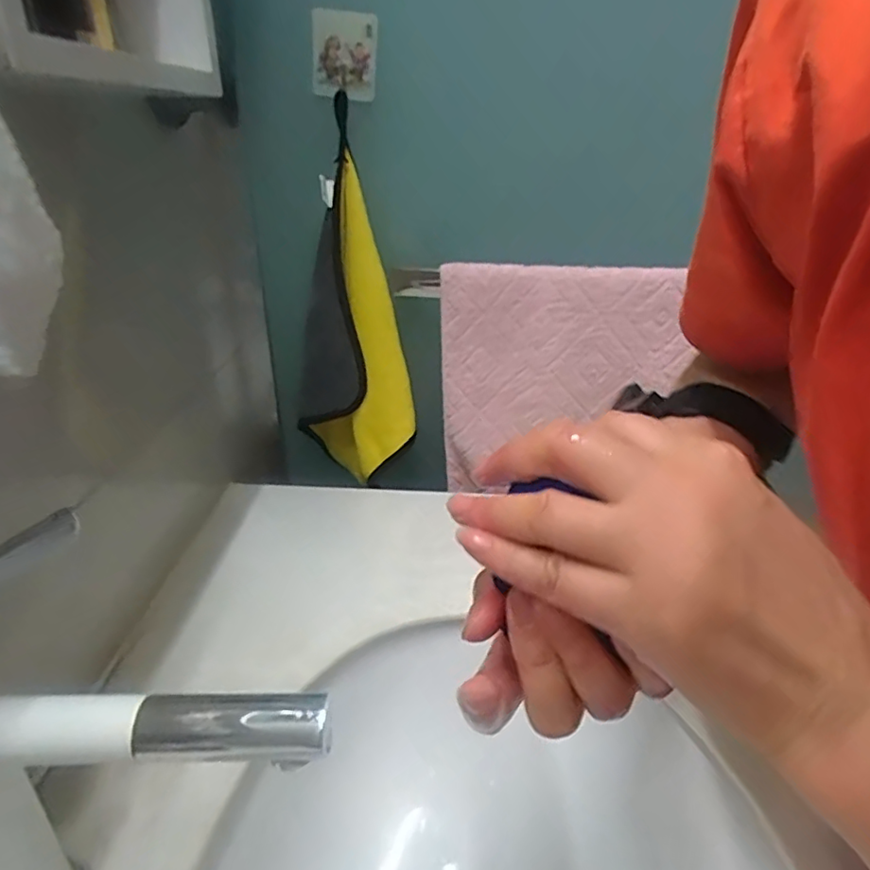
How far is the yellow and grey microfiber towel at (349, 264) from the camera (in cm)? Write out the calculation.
Endpoints: (346, 94), (346, 471)
Real span: about 41.1 cm
Span in the image = 471 - 94 = 377 px
Focal length: about 600 px
Distance = focal length * real span / span in the image = 600 * 41.1 / 377 = 65.4 cm
